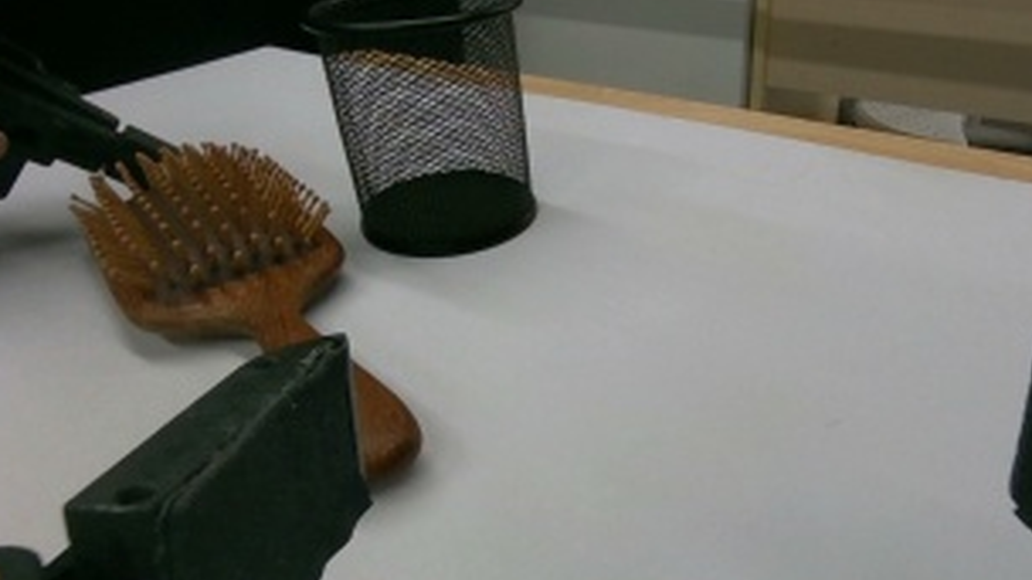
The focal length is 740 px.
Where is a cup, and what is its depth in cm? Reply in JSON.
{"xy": [419, 39], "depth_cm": 27.4}
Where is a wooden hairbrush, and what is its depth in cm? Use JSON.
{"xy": [218, 256], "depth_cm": 28.5}
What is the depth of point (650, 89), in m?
1.633
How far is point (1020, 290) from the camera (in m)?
0.286
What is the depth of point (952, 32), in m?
1.283
